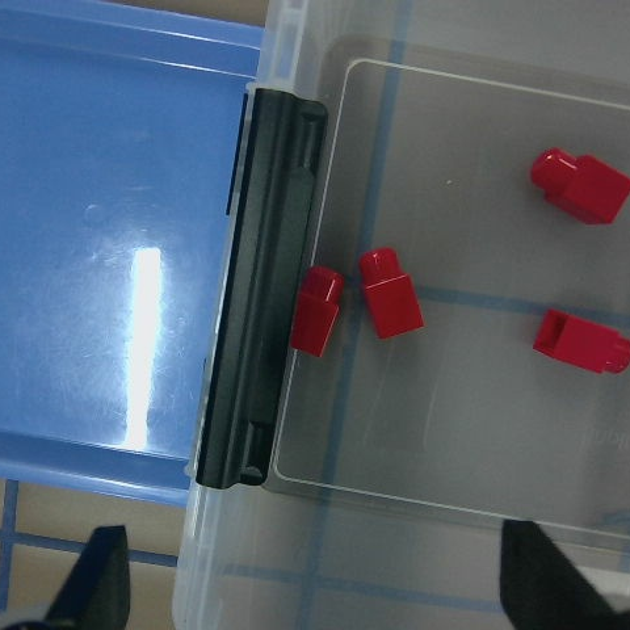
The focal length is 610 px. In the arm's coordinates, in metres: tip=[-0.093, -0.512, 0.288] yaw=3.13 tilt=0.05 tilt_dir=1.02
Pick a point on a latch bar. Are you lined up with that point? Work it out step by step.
Latch bar: at (260, 290)
Where the gripper would land: (291, 342)
Error right in the image ≈ -0.017 m
Error up in the image ≈ 0.053 m
Image right, in the arm's axes = (cos(yaw), sin(yaw)) = (cos(3.13), sin(3.13)) = (-1.000, 0.012)
Image up, in the arm's axes = (-sin(yaw), cos(yaw)) = (-0.012, -1.000)
Move = error right × image right + error up × image up = -0.017 × (-1.000, 0.012) + 0.053 × (-0.012, -1.000) = (0.016, -0.053) m
New position = tip + move = (-0.093, -0.512) + (0.016, -0.053) = (-0.077, -0.565) m
Distance to move = √(0.016² + (-0.053)²) = 0.055 m
Lined up (within 0.02 m)? 0.055 ≥ 0.02, so no
